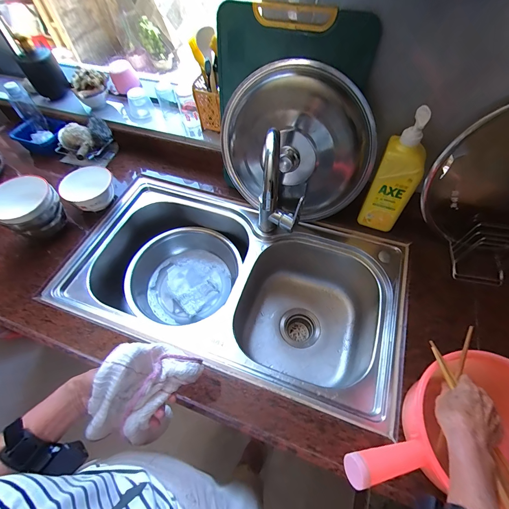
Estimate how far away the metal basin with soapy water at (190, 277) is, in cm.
83.2
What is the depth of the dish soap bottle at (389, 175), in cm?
60.2
